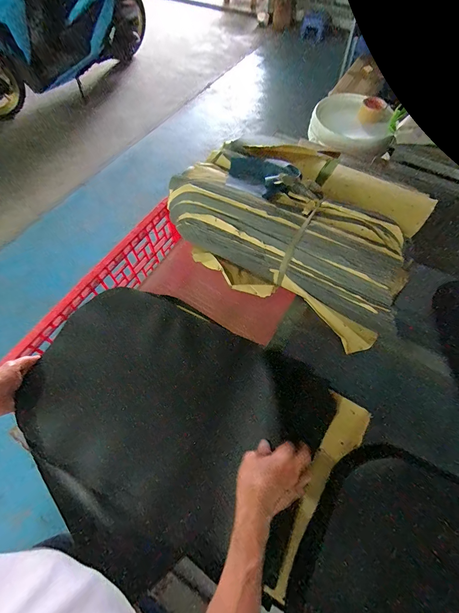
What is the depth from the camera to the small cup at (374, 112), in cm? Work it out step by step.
Edges: (358, 110), (385, 110)
Physical size across the line of sight ≈ 9.3 cm
Size in pixels = 385 − 358 = 27 px
Focal length ≈ 280 px
Depth = focal length × physical size / size in pixels = 280 × 9.3 / 27 = 96.4 cm
